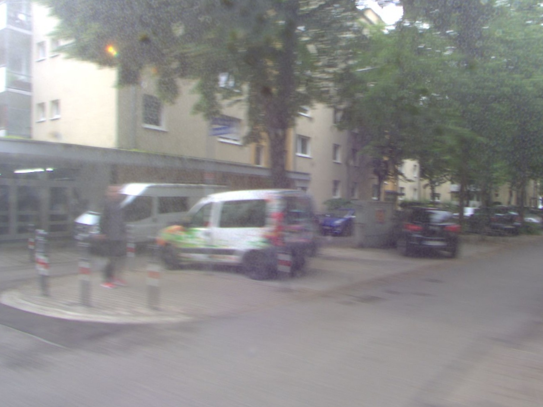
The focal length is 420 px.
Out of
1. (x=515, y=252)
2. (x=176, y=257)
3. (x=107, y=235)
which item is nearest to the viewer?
(x=107, y=235)

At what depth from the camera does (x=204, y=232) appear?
946 cm

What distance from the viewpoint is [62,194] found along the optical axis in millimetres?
23363

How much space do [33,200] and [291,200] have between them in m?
20.3

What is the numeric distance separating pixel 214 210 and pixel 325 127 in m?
23.7

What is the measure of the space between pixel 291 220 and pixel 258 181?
52.9ft

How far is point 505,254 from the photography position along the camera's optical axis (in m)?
13.3

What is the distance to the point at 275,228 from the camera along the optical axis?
831 cm

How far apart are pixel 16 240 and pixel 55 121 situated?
673 centimetres

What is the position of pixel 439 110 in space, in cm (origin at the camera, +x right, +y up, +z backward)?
(608, 324, -1473)

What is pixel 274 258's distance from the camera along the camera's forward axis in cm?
822

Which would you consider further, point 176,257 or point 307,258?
point 176,257

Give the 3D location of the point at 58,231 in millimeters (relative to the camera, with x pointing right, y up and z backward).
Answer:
(-8706, -1105, -18511)

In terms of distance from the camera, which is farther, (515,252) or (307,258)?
(515,252)

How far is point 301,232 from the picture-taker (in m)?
8.60

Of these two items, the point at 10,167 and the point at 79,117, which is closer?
the point at 79,117

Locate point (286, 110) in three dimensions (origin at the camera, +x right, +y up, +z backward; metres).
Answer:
(0.46, 2.58, -12.19)

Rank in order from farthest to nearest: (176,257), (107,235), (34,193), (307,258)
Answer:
(34,193) > (176,257) > (307,258) > (107,235)

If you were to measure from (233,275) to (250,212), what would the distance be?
1.59 m

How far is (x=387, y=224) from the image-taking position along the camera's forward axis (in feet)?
51.4

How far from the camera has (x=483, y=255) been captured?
1276cm

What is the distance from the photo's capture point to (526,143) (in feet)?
69.9

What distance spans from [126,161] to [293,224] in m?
10.6
